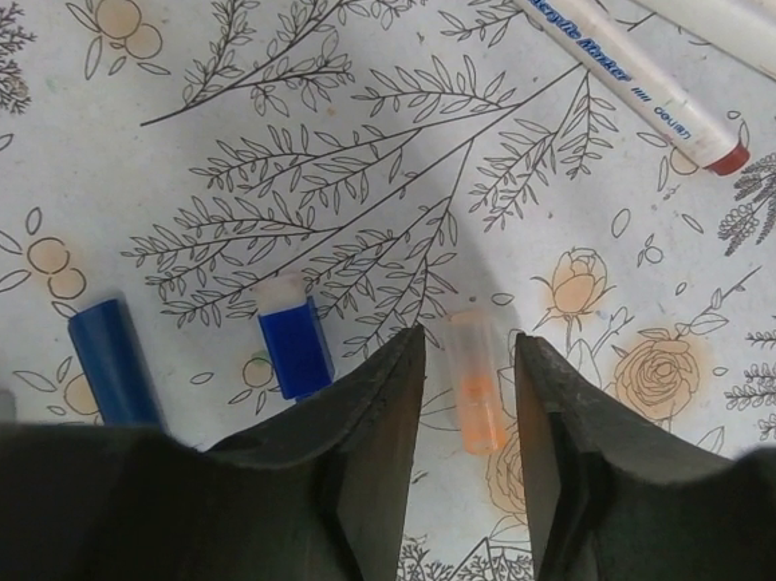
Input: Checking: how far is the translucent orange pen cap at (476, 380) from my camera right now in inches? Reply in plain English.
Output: Roughly 6.5 inches.
